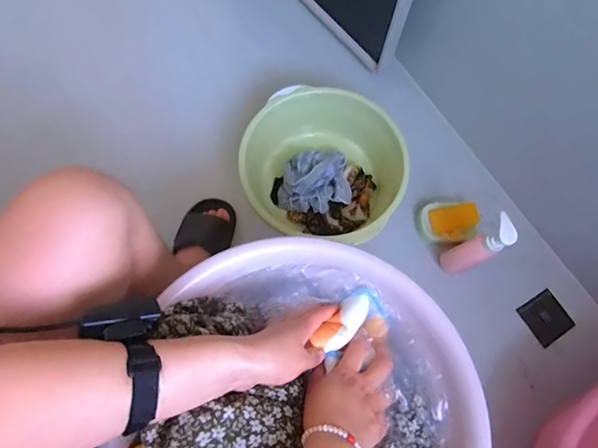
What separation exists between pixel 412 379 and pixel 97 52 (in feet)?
4.299

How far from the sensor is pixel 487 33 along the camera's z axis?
36.25 inches

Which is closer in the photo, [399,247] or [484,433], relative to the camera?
[484,433]

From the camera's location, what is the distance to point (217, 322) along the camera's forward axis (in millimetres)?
459

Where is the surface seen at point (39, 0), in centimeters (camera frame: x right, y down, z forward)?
(-74.5, -64.2, 116.0)

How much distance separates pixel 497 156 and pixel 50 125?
1333 millimetres

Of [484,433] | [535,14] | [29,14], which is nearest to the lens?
[484,433]

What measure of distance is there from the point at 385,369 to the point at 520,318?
0.575 m

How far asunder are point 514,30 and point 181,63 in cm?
99.8

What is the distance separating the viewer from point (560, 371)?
2.664 feet

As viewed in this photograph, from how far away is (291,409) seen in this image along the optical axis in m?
0.439

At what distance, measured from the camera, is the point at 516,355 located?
0.869 meters

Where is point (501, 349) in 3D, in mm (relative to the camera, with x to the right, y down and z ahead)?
(448, 277, 891)

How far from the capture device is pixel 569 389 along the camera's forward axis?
786 mm

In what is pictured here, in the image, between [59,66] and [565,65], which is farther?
[59,66]

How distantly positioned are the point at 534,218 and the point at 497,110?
27.7 cm

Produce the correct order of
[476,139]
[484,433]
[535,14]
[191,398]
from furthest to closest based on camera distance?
[476,139] → [535,14] → [484,433] → [191,398]

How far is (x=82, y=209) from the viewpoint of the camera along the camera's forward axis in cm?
38.1

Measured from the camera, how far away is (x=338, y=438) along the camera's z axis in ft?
1.272

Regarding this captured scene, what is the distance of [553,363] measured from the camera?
825 millimetres

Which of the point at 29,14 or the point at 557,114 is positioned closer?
the point at 557,114

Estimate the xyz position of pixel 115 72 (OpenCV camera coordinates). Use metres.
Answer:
(-0.595, -0.492, 1.308)

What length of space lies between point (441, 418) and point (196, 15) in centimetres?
129.5
